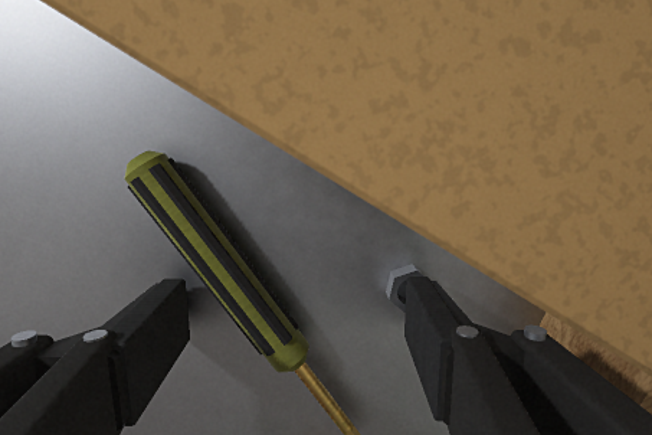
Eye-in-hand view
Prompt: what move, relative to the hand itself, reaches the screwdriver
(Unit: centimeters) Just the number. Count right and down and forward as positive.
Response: [-1.9, -1.4, -0.7]

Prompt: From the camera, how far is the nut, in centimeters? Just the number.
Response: 13.2

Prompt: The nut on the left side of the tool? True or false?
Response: false

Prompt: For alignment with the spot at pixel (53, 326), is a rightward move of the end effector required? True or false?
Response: false

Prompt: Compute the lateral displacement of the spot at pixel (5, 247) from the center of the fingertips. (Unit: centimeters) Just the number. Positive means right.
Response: -9.0

